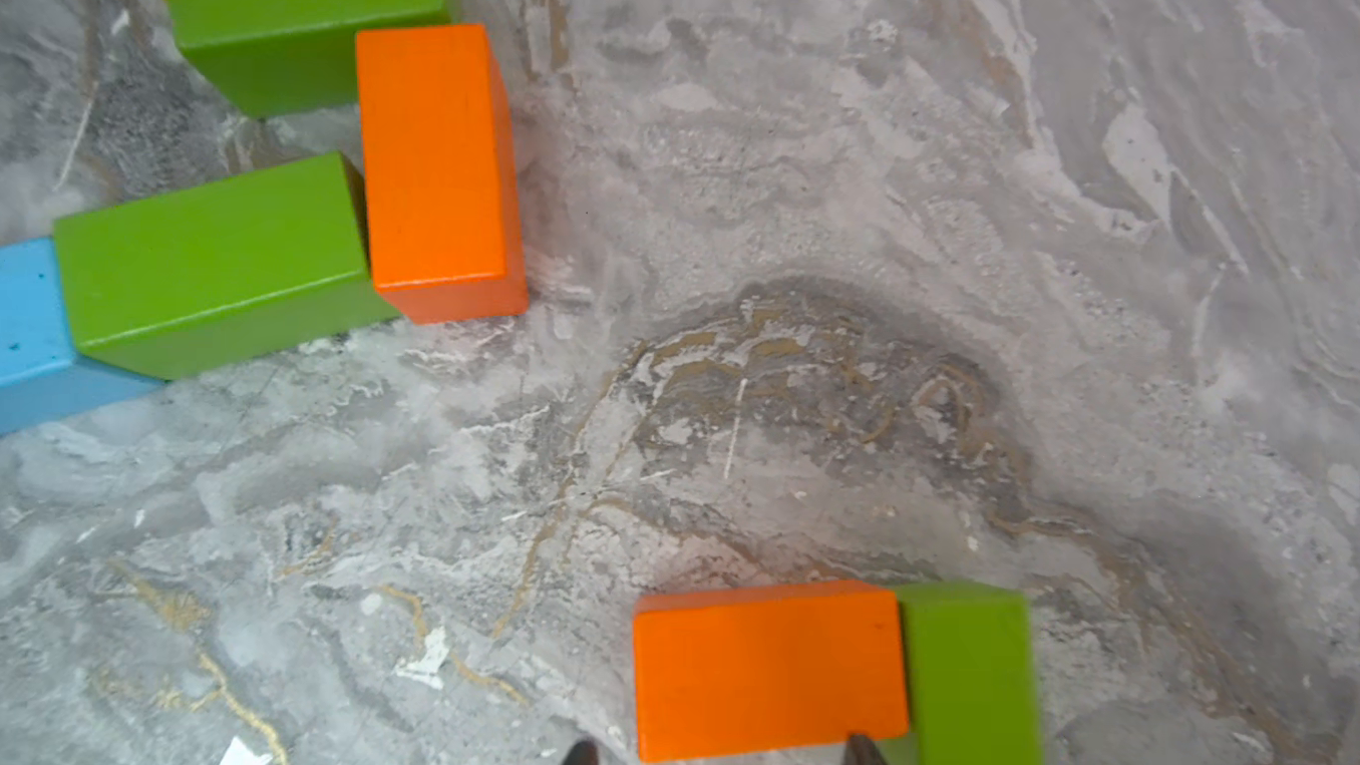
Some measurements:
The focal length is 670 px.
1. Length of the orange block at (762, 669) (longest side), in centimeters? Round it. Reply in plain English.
The real-world length of the orange block at (762, 669) comes to approximately 6 centimeters.
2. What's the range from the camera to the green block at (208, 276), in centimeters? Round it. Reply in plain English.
From the viewpoint of this photo, the green block at (208, 276) is 15 centimeters away.
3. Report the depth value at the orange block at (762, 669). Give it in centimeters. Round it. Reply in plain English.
The orange block at (762, 669) is at a depth of 15 centimeters.
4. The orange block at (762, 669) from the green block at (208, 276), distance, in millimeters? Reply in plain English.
The direct distance between the orange block at (762, 669) and the green block at (208, 276) works out to 145 millimeters.
